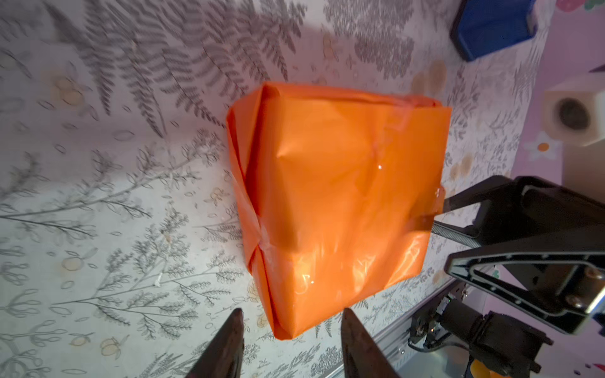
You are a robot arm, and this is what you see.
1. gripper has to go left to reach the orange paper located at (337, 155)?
no
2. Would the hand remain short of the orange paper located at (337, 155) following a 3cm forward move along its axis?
yes
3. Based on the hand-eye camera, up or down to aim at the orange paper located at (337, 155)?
up
